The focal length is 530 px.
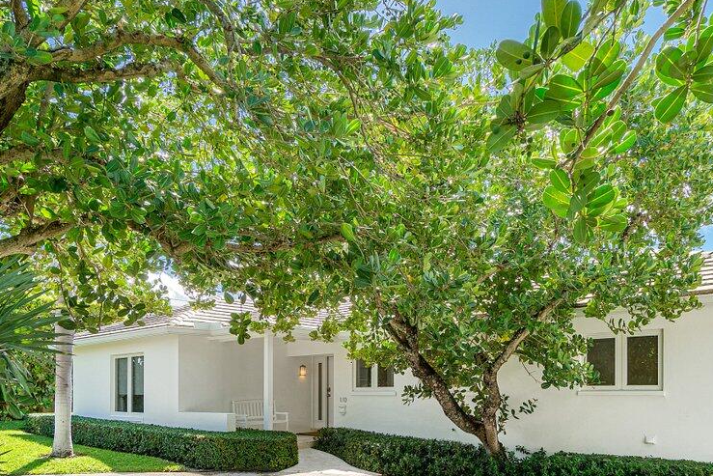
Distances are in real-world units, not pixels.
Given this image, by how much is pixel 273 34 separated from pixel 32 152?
230cm

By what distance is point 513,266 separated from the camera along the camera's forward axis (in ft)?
26.4

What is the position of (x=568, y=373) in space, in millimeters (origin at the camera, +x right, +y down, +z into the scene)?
(3490, 2221, 8235)

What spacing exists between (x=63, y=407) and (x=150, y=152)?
32.0ft

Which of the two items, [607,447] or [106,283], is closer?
[106,283]

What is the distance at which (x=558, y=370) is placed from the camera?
8.36m

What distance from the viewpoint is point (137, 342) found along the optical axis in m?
17.4

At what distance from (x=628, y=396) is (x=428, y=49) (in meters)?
7.74

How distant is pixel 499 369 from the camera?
9918 mm

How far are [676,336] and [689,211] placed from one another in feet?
7.82

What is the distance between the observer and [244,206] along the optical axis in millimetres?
5416

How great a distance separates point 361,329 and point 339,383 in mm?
8007

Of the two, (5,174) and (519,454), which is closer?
(5,174)

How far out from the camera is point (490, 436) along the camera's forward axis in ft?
31.6

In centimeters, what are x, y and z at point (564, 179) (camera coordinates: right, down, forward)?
(54, -15, 135)

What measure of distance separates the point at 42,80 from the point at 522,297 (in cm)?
661

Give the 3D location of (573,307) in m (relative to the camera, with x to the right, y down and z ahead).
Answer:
(3.73, 1.20, 8.72)

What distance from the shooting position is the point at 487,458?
9566mm

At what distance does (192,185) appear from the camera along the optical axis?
494 cm

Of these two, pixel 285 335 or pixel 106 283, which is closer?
pixel 106 283

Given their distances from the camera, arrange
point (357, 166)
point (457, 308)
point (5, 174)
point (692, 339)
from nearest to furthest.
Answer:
point (357, 166) → point (5, 174) → point (457, 308) → point (692, 339)

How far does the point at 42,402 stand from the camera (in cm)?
353

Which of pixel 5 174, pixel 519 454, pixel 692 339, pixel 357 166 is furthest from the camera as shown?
pixel 519 454
